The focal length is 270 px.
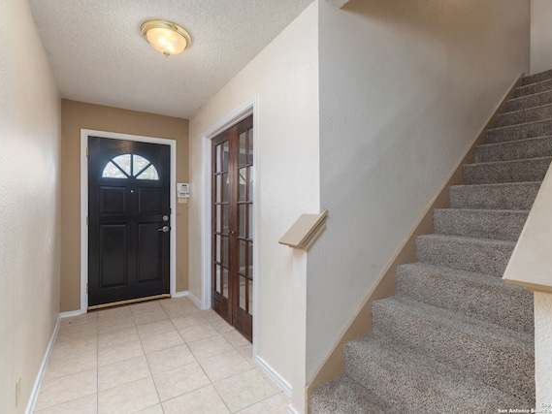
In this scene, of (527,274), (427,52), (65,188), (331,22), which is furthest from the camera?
(65,188)

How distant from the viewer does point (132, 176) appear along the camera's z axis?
3364 mm

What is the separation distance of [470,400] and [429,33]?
7.95 ft

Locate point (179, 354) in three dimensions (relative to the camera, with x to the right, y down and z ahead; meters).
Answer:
(-0.80, 1.23, 2.25)

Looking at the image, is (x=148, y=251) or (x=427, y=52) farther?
(x=148, y=251)

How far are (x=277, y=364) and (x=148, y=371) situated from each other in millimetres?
976

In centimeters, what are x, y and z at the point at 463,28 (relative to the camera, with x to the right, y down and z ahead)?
(166, -159, 245)

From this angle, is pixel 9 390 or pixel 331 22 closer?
pixel 9 390

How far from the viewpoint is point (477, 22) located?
2.62m

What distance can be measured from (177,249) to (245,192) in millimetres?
1679

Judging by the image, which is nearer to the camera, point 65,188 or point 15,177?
point 15,177

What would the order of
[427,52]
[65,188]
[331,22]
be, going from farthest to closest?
[65,188]
[427,52]
[331,22]

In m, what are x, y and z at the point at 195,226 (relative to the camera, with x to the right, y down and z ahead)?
(-1.04, 0.25, 3.48)

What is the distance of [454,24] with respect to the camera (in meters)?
2.36

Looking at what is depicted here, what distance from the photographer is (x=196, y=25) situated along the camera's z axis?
184 centimetres

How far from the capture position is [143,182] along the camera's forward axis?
342 centimetres

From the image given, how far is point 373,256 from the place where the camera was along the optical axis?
5.98 ft

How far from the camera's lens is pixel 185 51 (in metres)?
2.15

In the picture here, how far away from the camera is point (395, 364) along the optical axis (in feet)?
4.70

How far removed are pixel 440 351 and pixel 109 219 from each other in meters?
3.43

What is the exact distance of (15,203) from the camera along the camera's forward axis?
1350mm

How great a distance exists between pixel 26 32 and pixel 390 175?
94.6 inches

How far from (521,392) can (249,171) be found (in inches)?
84.0
